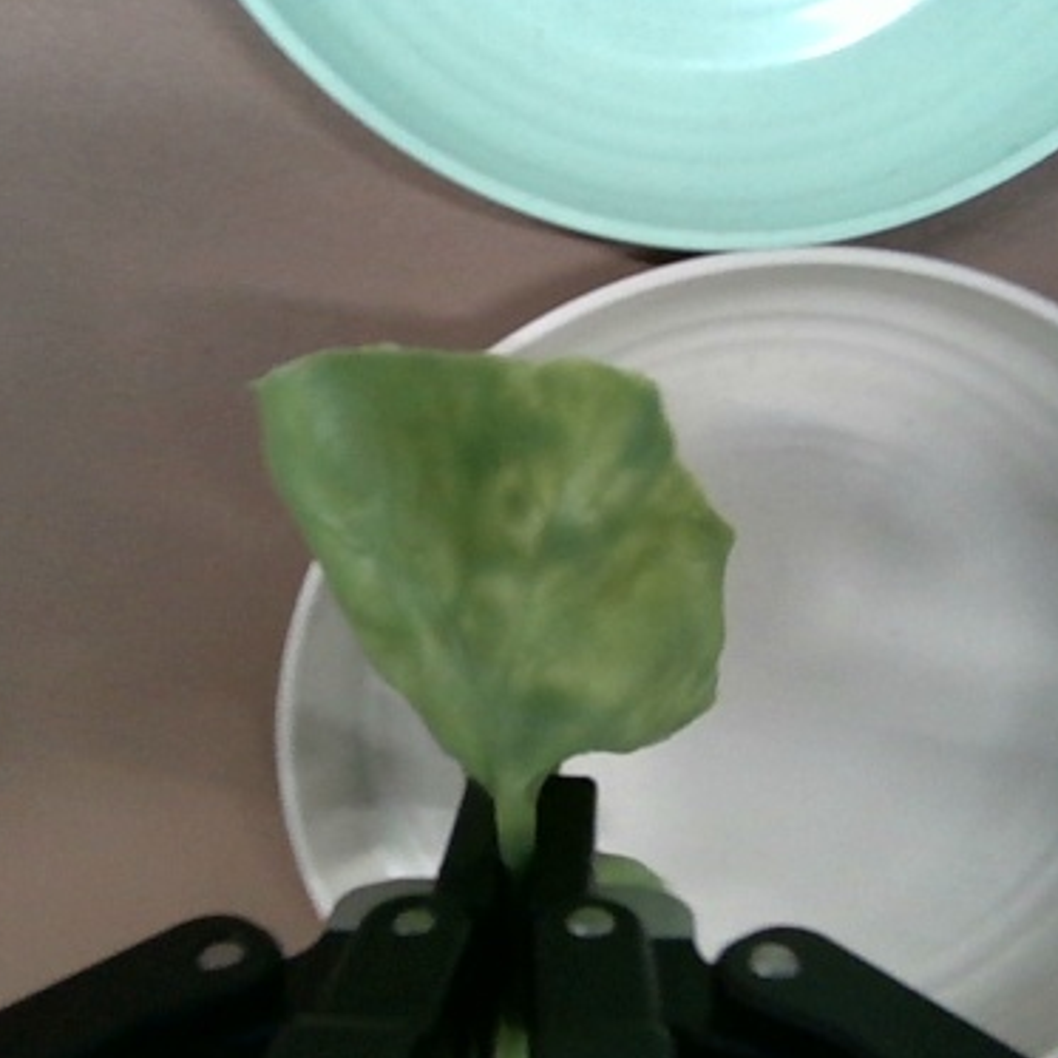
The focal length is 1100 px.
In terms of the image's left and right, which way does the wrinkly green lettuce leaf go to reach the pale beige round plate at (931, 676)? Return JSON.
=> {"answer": "right"}
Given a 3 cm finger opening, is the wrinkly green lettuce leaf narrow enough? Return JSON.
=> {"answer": false}
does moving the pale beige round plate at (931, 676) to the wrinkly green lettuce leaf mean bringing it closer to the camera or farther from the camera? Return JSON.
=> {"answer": "closer"}
